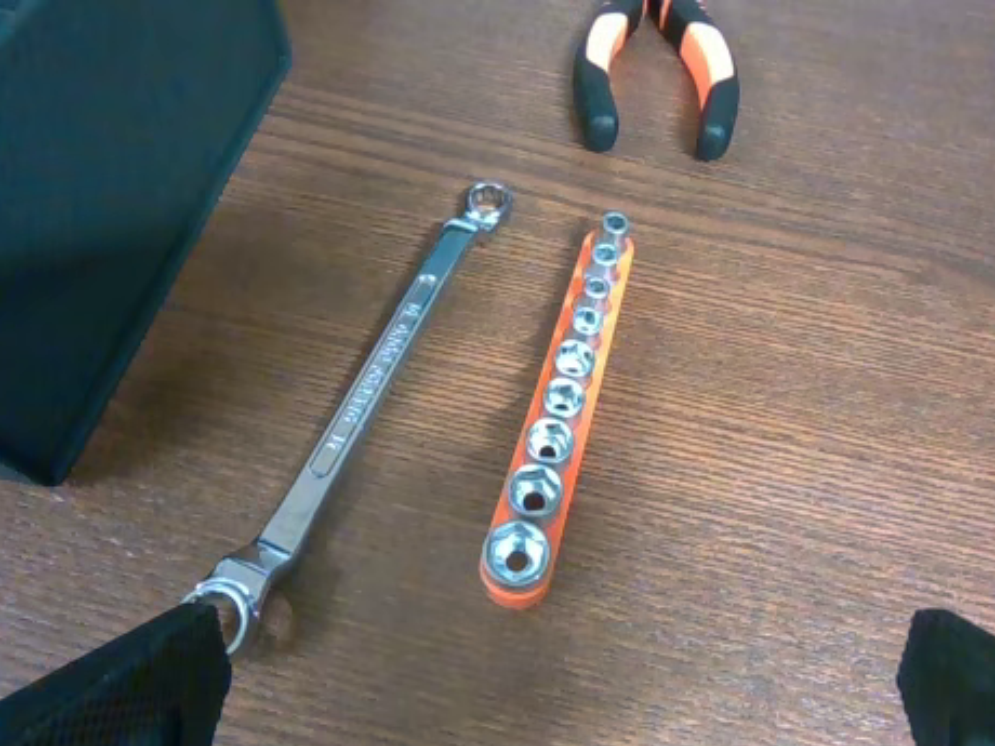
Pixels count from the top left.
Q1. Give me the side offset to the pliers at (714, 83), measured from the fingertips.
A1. right 0.055 metres

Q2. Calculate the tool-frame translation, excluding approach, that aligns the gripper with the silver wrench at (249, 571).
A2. left 0.075 metres, down 0.039 metres

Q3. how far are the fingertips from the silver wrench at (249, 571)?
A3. 0.105 metres

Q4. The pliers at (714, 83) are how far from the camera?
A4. 0.261 metres

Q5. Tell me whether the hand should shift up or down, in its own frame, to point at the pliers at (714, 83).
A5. up

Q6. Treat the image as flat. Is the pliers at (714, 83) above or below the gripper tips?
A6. above

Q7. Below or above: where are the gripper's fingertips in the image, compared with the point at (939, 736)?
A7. above

